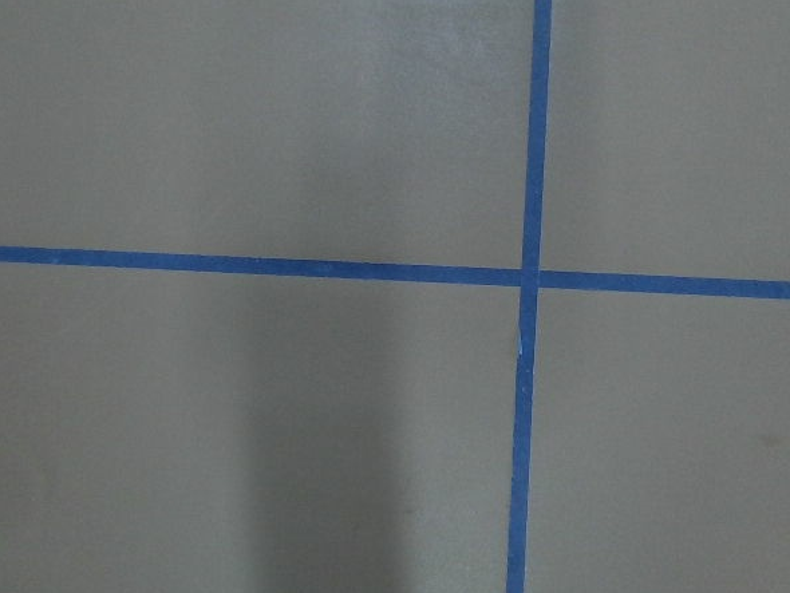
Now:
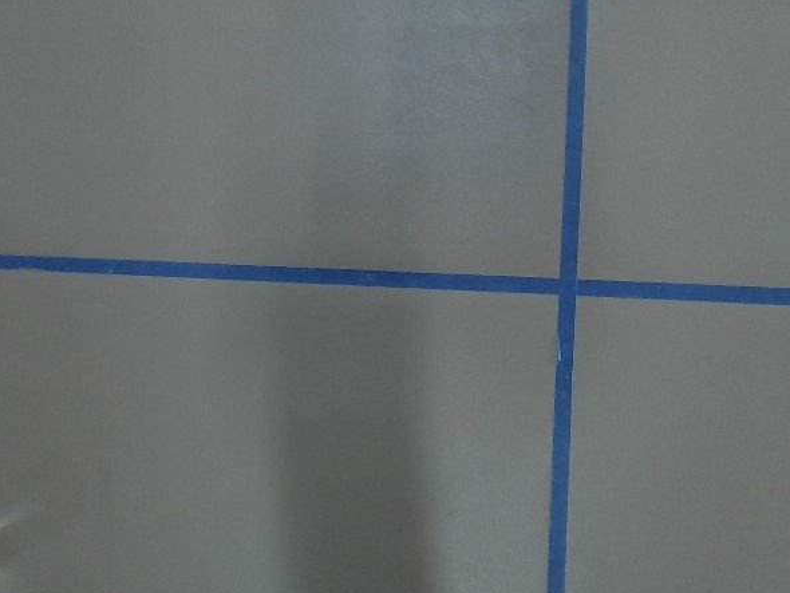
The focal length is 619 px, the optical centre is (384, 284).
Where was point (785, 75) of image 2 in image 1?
[754, 59]
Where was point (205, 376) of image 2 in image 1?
[156, 371]
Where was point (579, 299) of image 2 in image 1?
[541, 291]
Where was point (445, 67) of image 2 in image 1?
[404, 49]
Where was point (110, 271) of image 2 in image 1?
[56, 261]
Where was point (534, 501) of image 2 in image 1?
[494, 498]
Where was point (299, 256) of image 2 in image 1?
[253, 246]
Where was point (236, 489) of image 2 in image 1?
[188, 487]
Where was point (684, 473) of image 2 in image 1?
[647, 469]
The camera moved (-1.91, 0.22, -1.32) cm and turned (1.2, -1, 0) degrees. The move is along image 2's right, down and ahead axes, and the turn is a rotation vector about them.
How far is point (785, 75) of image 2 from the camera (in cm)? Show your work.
In image 1: (754, 59)
Lens distortion: small
Corrected for the turn = (754, 59) rotated by (-1.2, 1, 0) degrees = (766, 71)
Disparity in x = 766 - 785 = -19 px
Pixels from centre = 766 - 384 = 382 px
Depth = (focal length * move right - pixels from centre * move ahead) / disparity = (619 * (-1.91) - 382 * (-1.32)) / (-19) = (-1182.29 - (-504.24)) / (-19) = -678.05 / (-19) = 35.7 cm
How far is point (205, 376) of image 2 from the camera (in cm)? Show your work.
In image 1: (156, 371)
Lens distortion: small
Corrected for the turn = (156, 371) rotated by (-1.2, 1, 0) degrees = (167, 384)
Disparity in x = 167 - 205 = -38 px
Pixels from centre = 167 - 384 = -217 px
Depth = (focal length * move right - pixels from centre * move ahead) / disparity = (619 * (-1.91) - (-217) * (-1.32)) / (-38) = (-1182.29 - 286.44) / (-38) = -1468.73 / (-38) = 38.7 cm
